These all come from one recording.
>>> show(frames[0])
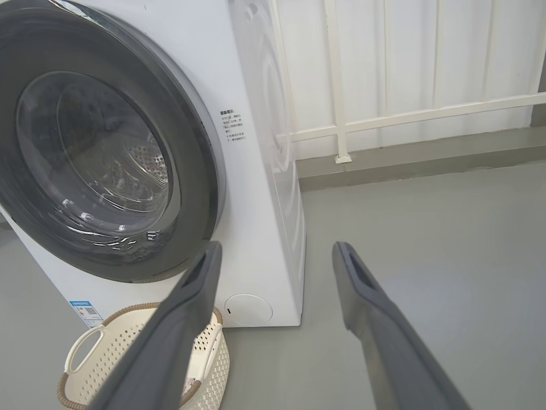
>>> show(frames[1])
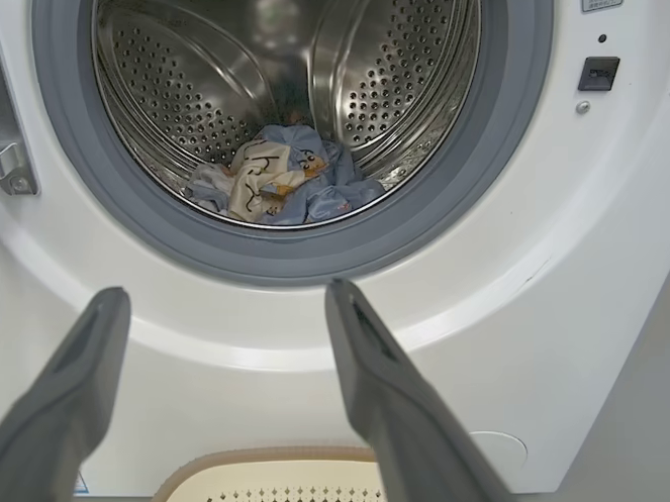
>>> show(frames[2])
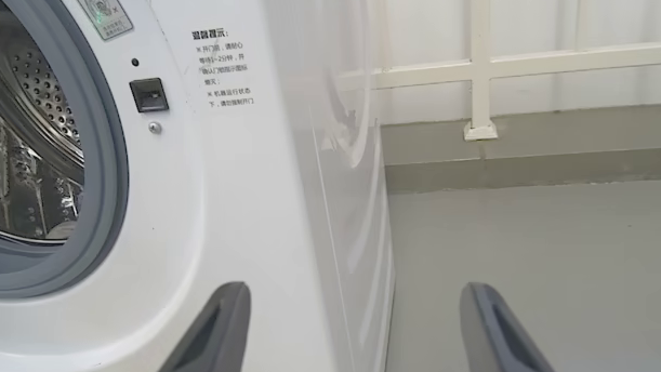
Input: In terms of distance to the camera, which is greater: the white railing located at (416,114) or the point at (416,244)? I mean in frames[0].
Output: Probably the white railing located at (416,114).
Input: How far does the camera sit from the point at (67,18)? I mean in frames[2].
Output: Roughly 328 mm from the viewpoint.
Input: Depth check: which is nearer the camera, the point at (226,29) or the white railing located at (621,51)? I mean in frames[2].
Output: I'd say the point at (226,29).
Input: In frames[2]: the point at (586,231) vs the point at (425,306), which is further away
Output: The point at (586,231).
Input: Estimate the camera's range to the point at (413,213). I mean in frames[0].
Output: The camera is 914 mm from the point at (413,213).
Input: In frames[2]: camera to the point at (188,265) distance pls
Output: I'd say 390 mm.
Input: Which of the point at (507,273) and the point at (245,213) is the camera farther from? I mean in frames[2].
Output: Farther: the point at (507,273)
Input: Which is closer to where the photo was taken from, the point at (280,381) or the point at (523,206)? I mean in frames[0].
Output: The point at (280,381) is nearer.
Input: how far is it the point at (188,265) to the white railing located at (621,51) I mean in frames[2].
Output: It comes to 887 mm.
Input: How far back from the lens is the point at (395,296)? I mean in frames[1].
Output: Around 405 mm.
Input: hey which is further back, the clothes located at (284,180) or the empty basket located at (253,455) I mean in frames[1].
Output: The clothes is the farther one.
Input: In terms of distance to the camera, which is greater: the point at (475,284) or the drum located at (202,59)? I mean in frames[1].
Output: The drum located at (202,59) is farther.
